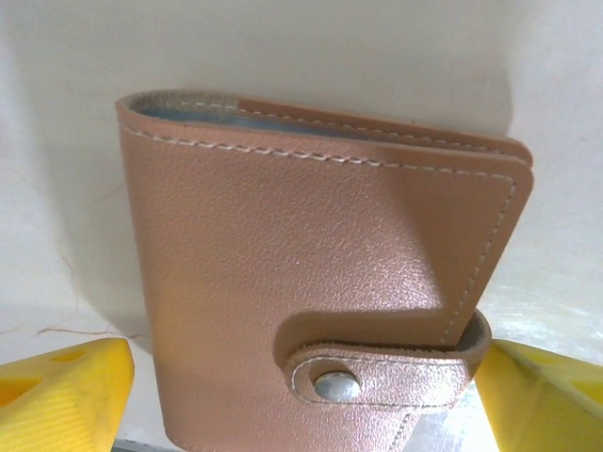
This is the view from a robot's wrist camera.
Question: Estimate how far from the lens the card holder at (320, 272) is. Measure in meters. Format: JSON
Answer: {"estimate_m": 0.070}

Question: Please report the distance between the lens and the surface at (560, 333). Measure in meters. Format: JSON
Answer: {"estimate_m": 0.096}

Question: Taking 0.04m as the threshold, is the surface at (31, 77) beyond it from the camera? Format: JSON
Answer: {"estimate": true}

Question: Which has more distance from the camera: the surface at (526, 338) or the surface at (37, 61)? Format: JSON
Answer: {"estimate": "surface at (526, 338)"}

Question: How long would a straight line from the surface at (526, 338) to the card holder at (320, 272) be (meters)? Format: JSON
Answer: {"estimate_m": 0.067}

